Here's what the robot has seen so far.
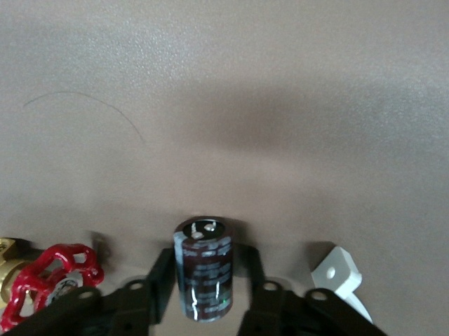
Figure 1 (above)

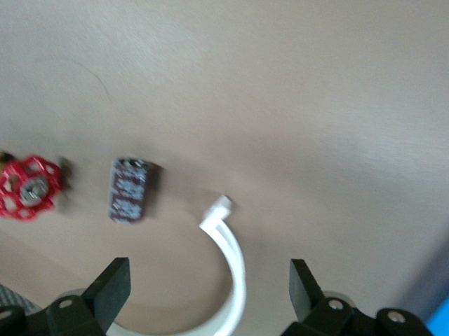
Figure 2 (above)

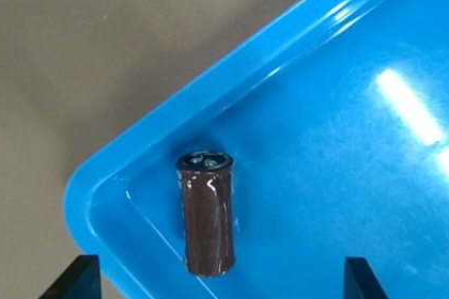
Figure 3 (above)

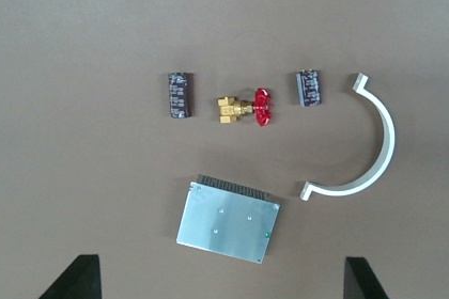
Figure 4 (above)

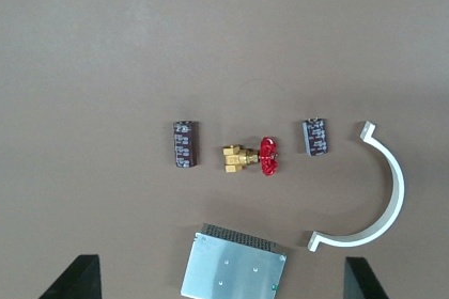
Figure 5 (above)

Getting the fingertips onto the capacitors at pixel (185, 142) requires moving 3.0 in to the left, 0.1 in up and 15.7 in forward.
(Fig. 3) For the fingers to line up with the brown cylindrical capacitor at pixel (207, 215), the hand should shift 0.4 in to the left.
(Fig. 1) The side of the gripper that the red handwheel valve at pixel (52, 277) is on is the left.
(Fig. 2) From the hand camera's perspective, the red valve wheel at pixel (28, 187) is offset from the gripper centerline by 1.8 in up.
